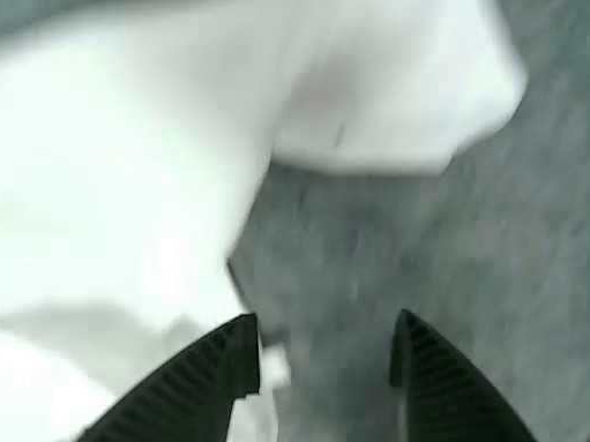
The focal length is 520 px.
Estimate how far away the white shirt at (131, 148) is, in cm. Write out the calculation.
Actual span ≈ 13.3 cm
Edges: (39, 27), (227, 274)
Span in the image = sqrt((227 - 39)^2 + (274 - 27)^2) = 310 px
Depth = focal length * actual span / span in the image = 520 * 13.3 / 310 = 22.3 cm
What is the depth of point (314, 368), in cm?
24.7
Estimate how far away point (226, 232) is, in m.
0.234
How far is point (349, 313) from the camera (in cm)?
24.0
